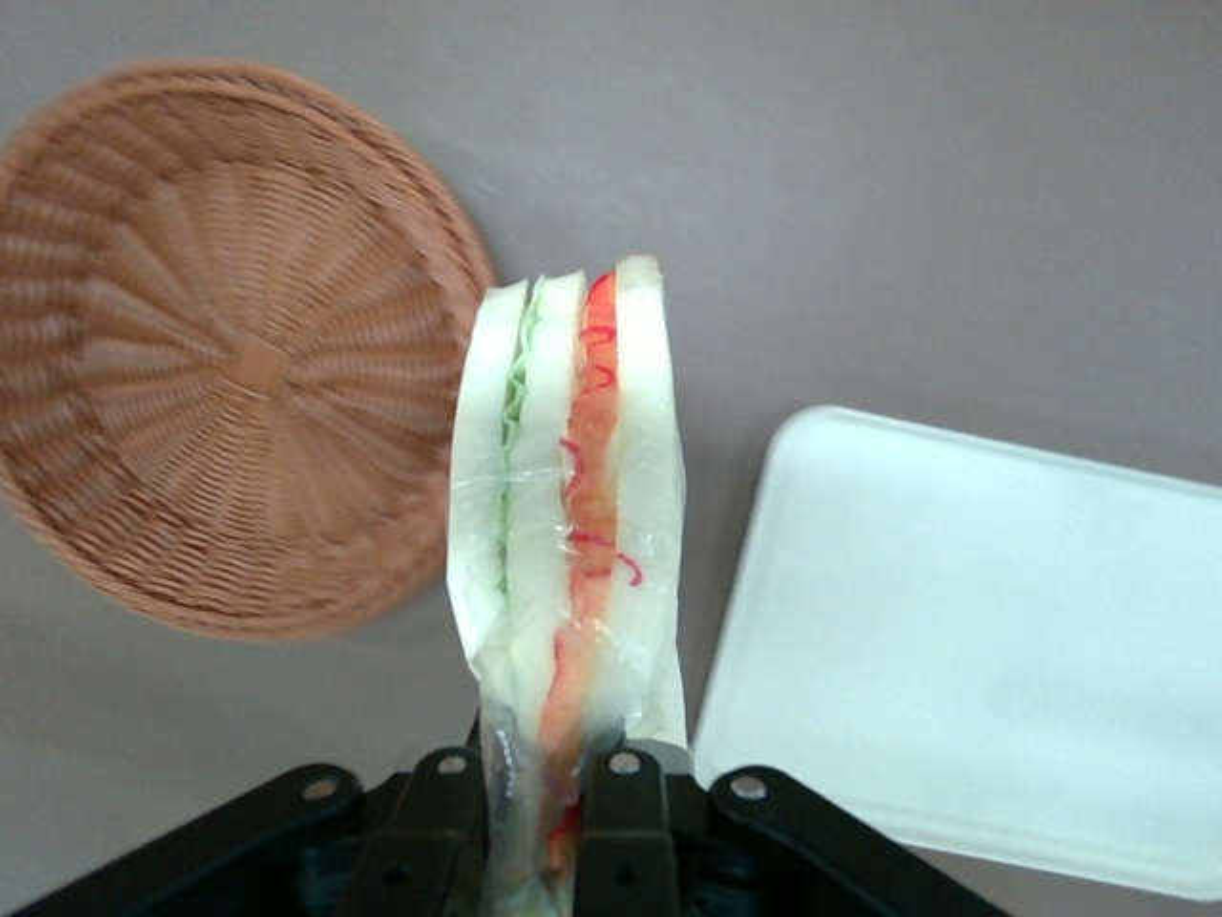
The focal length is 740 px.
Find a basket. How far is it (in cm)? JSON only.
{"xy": [210, 344], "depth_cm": 41.1}
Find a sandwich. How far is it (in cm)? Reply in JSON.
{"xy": [571, 545], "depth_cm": 14.1}
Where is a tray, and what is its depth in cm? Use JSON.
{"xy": [974, 650], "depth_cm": 45.5}
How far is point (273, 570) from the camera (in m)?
0.43
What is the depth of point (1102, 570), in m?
0.44
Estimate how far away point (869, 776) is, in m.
0.47
